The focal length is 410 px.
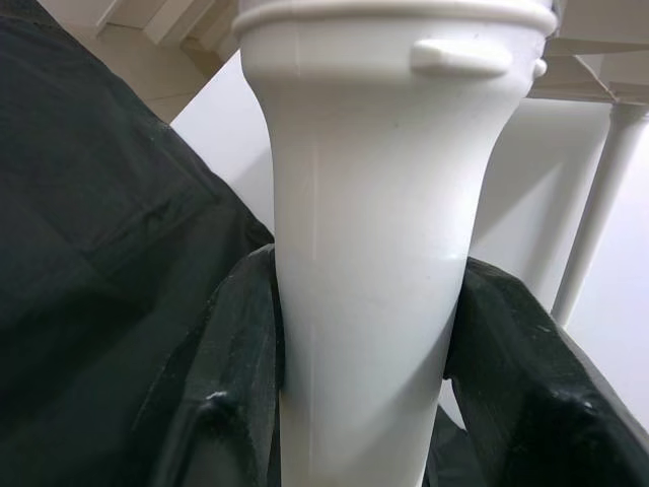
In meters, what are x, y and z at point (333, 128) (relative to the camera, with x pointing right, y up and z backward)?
(0.001, 0.017, -0.061)

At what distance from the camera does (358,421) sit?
0.257 feet

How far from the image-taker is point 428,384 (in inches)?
3.11

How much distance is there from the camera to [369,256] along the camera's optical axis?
0.215ft

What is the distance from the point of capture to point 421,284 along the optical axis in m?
0.068

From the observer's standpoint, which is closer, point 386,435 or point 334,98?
point 334,98

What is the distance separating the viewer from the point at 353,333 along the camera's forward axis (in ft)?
0.231

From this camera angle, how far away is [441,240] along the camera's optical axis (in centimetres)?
6.7

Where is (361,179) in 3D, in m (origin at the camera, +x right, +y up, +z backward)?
(0.005, 0.010, -0.062)

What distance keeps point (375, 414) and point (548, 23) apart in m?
0.071

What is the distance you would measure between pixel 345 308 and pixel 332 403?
2.1 centimetres

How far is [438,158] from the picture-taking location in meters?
0.062

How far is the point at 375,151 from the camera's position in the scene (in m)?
0.060

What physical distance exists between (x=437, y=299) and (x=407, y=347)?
10 millimetres

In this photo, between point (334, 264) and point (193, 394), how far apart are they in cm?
2.8

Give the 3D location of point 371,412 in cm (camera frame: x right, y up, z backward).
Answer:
(0.8, -3.2, -7.7)

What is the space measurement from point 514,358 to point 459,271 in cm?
1.8

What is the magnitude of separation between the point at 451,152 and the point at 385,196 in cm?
1.2

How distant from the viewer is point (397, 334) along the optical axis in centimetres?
7.1
